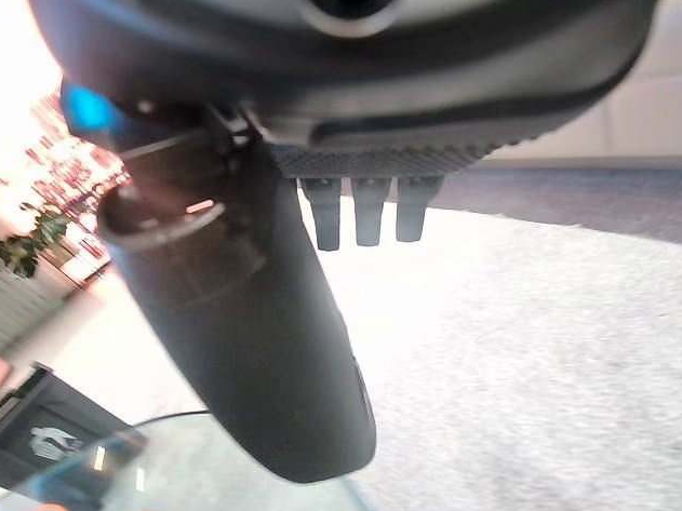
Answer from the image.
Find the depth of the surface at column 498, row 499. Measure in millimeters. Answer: 390 mm
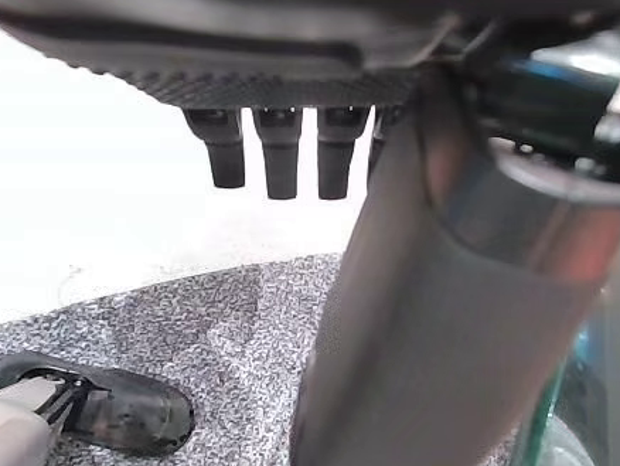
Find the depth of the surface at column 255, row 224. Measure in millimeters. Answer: 536 mm
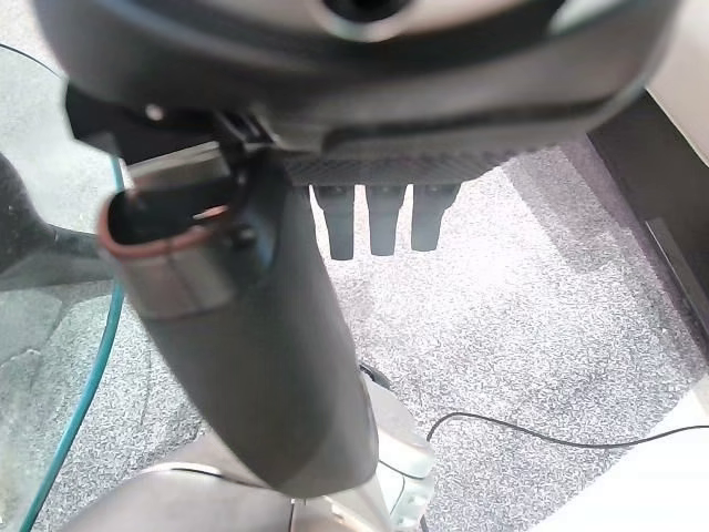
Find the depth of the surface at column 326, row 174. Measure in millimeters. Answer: 71 mm
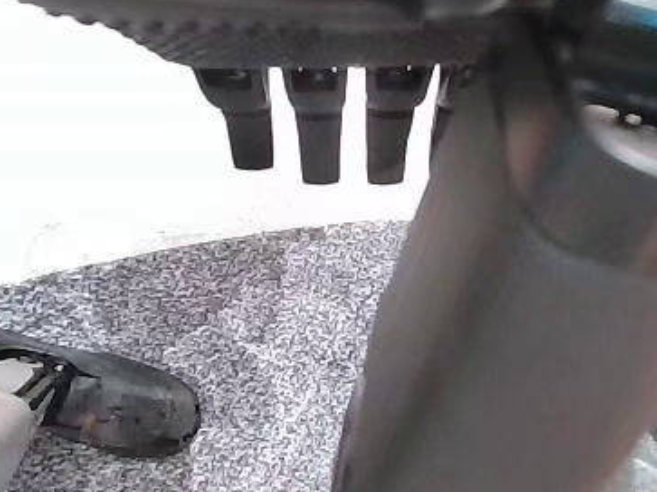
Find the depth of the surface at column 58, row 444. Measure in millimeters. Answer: 471 mm
